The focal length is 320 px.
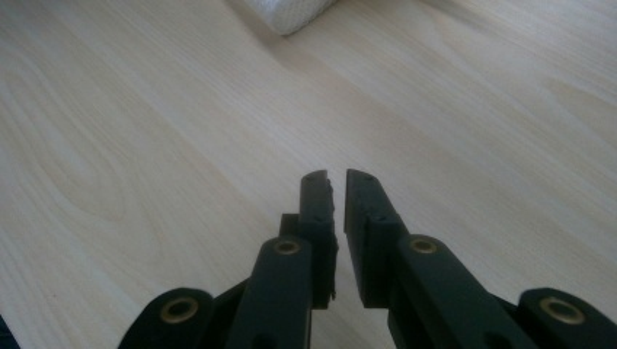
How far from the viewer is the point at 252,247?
13.6 centimetres

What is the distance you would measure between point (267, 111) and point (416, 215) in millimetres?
85

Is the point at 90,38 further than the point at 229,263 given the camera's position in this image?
Yes

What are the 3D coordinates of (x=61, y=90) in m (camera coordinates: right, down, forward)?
(-0.135, -0.047, 0.172)

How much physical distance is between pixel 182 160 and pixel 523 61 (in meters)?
0.175

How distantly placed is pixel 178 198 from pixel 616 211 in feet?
0.621

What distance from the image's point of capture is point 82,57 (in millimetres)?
180

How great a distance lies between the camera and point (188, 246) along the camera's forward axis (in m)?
0.138

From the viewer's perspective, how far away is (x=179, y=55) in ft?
0.572

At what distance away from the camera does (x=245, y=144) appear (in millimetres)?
151

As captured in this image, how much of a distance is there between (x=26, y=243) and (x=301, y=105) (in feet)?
0.467

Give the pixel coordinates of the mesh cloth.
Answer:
[291, 13]

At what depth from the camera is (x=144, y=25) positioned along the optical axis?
0.185m

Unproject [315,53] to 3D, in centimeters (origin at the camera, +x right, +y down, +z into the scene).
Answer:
(0.4, -6.3, 16.3)

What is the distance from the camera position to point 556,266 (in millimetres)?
125

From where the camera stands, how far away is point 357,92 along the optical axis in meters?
0.155
